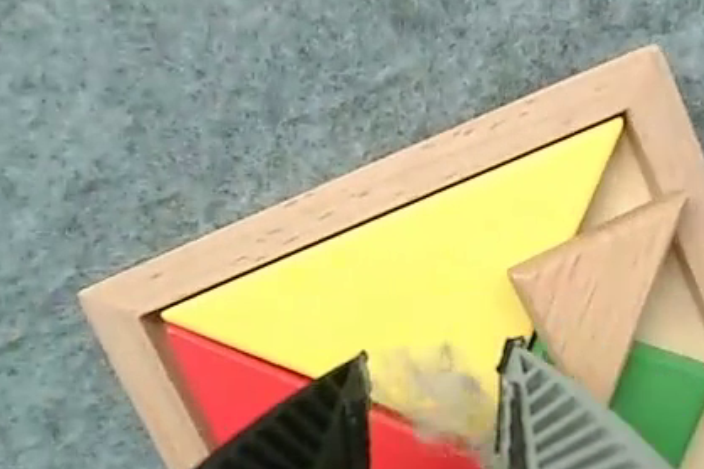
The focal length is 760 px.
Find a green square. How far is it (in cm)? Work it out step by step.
Position in the image: (659, 395)
Opposite edges: (618, 383), (700, 419)
Size in the image = √((700 - 618)² + (419 - 383)²) = 90 px
Actual size ≈ 1.7 cm
Distance = focal length · actual size / size in the image = 760 · 1.7 / 90 = 14.4 cm
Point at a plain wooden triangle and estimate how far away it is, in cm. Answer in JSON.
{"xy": [602, 285], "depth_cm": 13.7}
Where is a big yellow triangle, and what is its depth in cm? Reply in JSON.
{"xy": [396, 260], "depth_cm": 14.4}
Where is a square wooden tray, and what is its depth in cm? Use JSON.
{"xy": [118, 306], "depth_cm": 14.9}
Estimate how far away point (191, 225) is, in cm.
15.5
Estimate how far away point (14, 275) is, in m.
0.158
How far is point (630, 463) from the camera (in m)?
0.097
